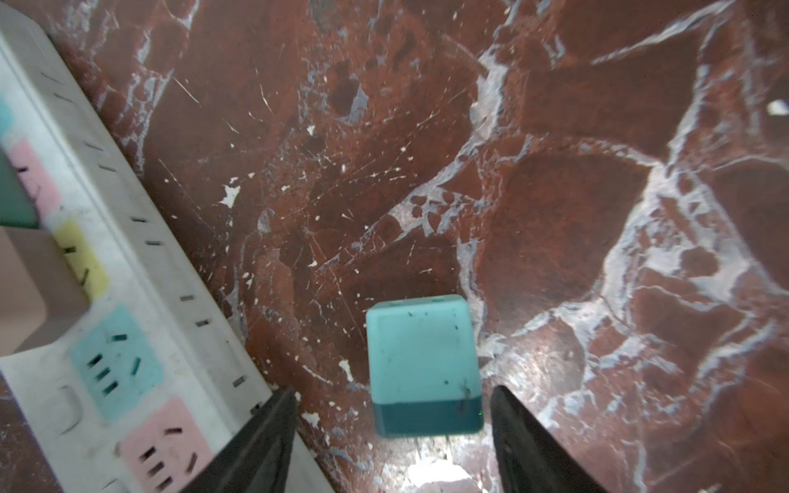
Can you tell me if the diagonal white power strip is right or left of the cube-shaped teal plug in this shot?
left

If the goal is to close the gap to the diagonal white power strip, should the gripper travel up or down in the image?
up

